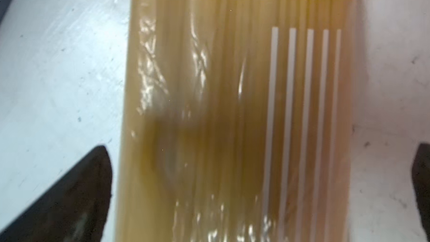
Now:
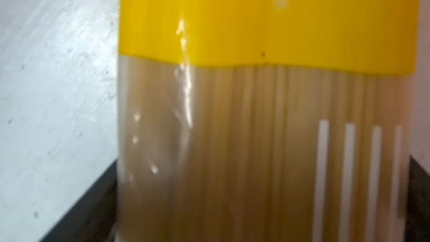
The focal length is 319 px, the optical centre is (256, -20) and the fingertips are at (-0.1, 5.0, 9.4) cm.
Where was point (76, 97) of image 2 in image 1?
[110, 31]
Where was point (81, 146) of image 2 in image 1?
[112, 68]
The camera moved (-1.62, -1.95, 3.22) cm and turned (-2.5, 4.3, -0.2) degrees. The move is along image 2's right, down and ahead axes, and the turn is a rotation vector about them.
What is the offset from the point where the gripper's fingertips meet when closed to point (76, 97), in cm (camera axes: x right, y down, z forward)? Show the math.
Match in image 1: (110, 31)
Lens distortion: small
With the camera's turn undone = (110, 31) rotated by (2.5, -4.3, 0.2) degrees = (81, 18)
Parallax in y = 18 - 97 = -79 px
Pixels from centre = 18 - (-20) = 38 px
Depth = (focal length * move down - pixels from centre * move ahead) / parallax = (319 * (-1.95) - 38 * 3.22) / (-79) = (-622.05 - 122.36) / (-79) = -744.41 / (-79) = 9.4 cm
Right of the camera: about -5.3 cm
Down from the camera: about 3.2 cm
Offset = (right, down, depth) - fingertips = (-5.3, 3.2, 9.4) - (-0.1, 5.0, 9.4) = (-5.2, -1.8, 0.0) cm
Would the fingertips close on that exact spot? no
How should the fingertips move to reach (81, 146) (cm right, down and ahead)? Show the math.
Match in image 1: (112, 68)
Lens distortion: small
With the camera's turn undone = (112, 68) rotated by (2.5, -4.3, 0.2) degrees = (84, 56)
Parallax in y = 56 - 146 = -90 px
Pixels from centre = 56 - (-20) = 76 px
Depth = (focal length * move down - pixels from centre * move ahead) / parallax = (319 * (-1.95) - 76 * 3.22) / (-90) = (-622.05 - 244.72) / (-90) = -866.77 / (-90) = 9.6 cm
Right of the camera: about -5.3 cm
Down from the camera: about 4.7 cm
Offset = (right, down, depth) - fingertips = (-5.3, 4.7, 9.6) - (-0.1, 5.0, 9.4) = (-5.2, -0.3, 0.2) cm
Would the fingertips close on that exact spot? no
